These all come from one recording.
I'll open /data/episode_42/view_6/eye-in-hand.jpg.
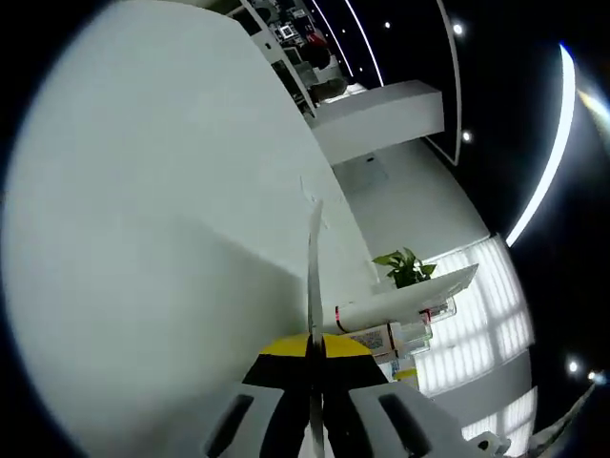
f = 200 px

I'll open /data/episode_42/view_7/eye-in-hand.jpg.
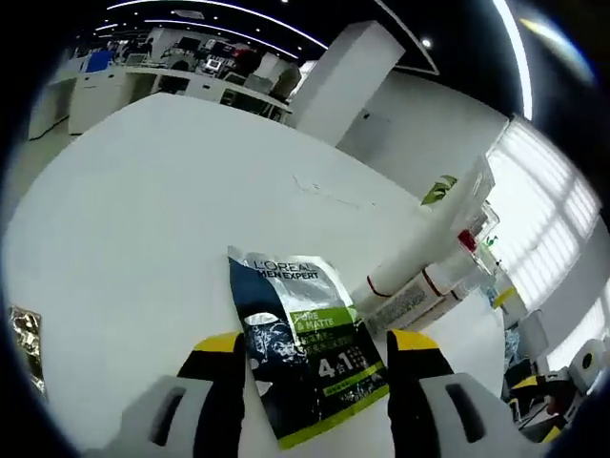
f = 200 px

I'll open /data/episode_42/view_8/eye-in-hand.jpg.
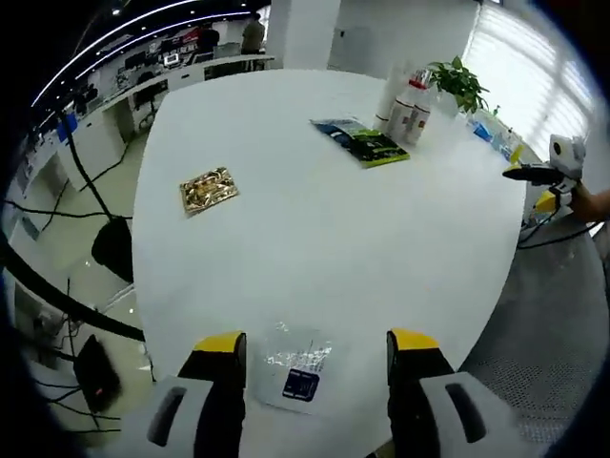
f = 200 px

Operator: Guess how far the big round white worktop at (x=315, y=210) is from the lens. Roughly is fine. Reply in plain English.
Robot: Looking through the camera, the big round white worktop at (x=315, y=210) is about 0.2 m away.
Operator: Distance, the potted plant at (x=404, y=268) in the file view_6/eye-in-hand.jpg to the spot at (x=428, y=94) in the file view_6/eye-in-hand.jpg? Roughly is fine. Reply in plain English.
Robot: The Euclidean distance from the potted plant at (x=404, y=268) in the file view_6/eye-in-hand.jpg to the spot at (x=428, y=94) in the file view_6/eye-in-hand.jpg measures 2.4 m.
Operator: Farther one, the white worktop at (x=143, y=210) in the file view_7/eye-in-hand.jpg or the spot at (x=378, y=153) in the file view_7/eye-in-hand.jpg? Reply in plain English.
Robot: Between the white worktop at (x=143, y=210) in the file view_7/eye-in-hand.jpg and the spot at (x=378, y=153) in the file view_7/eye-in-hand.jpg, the one lying at greater depth is the spot at (x=378, y=153) in the file view_7/eye-in-hand.jpg.
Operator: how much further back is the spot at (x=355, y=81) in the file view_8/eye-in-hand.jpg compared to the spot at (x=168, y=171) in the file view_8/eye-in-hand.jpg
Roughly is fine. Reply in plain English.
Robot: The spot at (x=355, y=81) in the file view_8/eye-in-hand.jpg is more remote from the camera than the spot at (x=168, y=171) in the file view_8/eye-in-hand.jpg by 0.5 m.
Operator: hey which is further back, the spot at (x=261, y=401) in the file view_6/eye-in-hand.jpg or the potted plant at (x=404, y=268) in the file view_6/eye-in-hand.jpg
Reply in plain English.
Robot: Checking the spot at (x=261, y=401) in the file view_6/eye-in-hand.jpg against the potted plant at (x=404, y=268) in the file view_6/eye-in-hand.jpg, the farther from the camera turns out to be the potted plant at (x=404, y=268) in the file view_6/eye-in-hand.jpg.
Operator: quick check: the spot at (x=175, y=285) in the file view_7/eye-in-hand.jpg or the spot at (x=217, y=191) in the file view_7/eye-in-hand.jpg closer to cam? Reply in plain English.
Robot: Weighing the spot at (x=175, y=285) in the file view_7/eye-in-hand.jpg against the spot at (x=217, y=191) in the file view_7/eye-in-hand.jpg for camera distance, the nearer is the spot at (x=175, y=285) in the file view_7/eye-in-hand.jpg.
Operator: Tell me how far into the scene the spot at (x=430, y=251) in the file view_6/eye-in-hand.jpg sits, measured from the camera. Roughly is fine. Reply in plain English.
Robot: In camera coordinates, the spot at (x=430, y=251) in the file view_6/eye-in-hand.jpg has a depth of 2.3 m.
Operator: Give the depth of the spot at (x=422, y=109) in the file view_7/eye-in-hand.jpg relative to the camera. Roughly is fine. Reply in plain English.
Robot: From where the picture was taken, the spot at (x=422, y=109) in the file view_7/eye-in-hand.jpg is about 2.2 m away.
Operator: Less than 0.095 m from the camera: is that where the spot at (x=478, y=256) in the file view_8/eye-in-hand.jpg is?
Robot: nope
